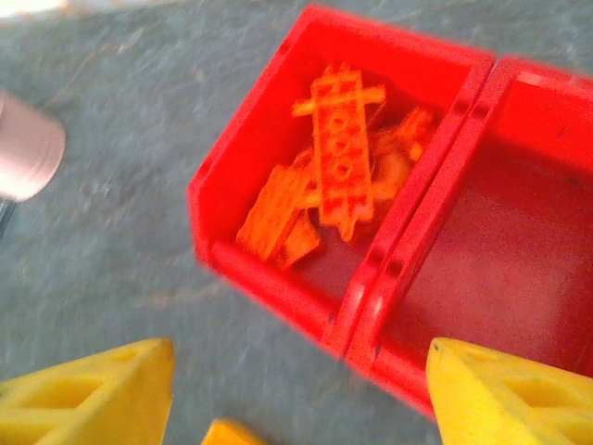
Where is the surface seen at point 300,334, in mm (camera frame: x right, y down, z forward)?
(0, 79, 250)

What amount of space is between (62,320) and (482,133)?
346 millimetres

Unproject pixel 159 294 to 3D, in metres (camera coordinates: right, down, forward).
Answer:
(-0.113, 0.060, 0.289)

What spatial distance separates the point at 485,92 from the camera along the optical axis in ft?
0.589

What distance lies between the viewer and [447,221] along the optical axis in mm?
240

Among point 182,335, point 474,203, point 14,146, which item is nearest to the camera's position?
point 474,203

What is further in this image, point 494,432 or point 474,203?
point 474,203

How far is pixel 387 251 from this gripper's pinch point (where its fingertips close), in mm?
90

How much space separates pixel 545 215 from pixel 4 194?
47.0 centimetres

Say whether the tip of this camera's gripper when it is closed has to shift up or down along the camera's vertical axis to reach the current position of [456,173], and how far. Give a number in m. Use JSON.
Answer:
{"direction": "up", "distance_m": 0.057}

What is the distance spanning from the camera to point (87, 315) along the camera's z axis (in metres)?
0.302

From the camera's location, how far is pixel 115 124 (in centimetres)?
35.8

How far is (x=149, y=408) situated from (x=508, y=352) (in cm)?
20.7

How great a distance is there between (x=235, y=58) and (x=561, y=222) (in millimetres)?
294

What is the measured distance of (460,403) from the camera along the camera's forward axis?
0.076 m

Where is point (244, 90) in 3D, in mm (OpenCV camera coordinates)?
(-51, -116, 325)

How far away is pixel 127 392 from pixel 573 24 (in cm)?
34.5

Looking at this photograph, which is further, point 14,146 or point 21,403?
point 14,146

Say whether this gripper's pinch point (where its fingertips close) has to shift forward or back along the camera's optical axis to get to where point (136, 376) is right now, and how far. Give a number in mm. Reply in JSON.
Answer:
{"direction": "back", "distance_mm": 20}

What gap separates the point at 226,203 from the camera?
0.236 metres

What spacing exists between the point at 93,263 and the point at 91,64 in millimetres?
230

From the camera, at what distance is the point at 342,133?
23.1cm

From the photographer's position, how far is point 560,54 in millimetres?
255

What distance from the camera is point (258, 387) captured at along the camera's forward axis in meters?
0.247

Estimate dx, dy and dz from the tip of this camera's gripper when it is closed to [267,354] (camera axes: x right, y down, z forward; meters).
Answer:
(-0.023, 0.059, 0.159)

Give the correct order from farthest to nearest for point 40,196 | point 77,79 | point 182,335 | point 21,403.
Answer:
point 77,79
point 40,196
point 182,335
point 21,403

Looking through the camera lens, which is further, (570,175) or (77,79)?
(77,79)
